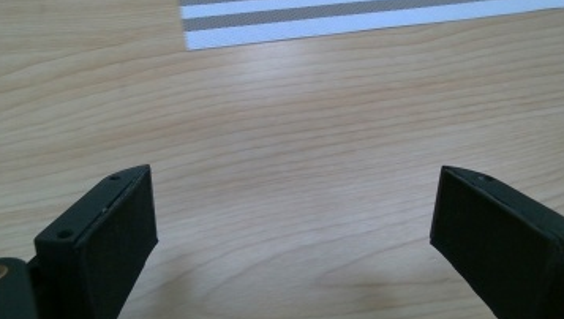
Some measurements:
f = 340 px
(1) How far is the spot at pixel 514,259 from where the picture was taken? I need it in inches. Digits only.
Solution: 2.7
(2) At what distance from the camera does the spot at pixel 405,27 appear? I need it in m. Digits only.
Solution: 0.194
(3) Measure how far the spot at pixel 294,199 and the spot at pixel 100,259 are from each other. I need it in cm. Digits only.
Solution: 7.8
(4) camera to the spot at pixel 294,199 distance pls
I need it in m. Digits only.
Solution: 0.131
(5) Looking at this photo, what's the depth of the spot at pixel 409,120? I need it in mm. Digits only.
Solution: 158
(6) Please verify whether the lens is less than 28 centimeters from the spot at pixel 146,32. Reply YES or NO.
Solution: YES.
